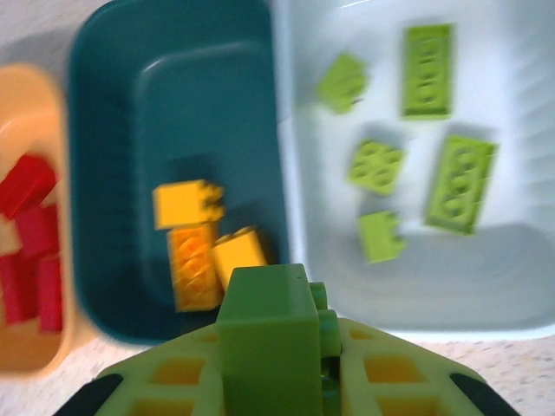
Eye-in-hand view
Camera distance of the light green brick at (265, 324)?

60 millimetres

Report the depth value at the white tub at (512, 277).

219 millimetres

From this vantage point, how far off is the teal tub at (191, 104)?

291 millimetres

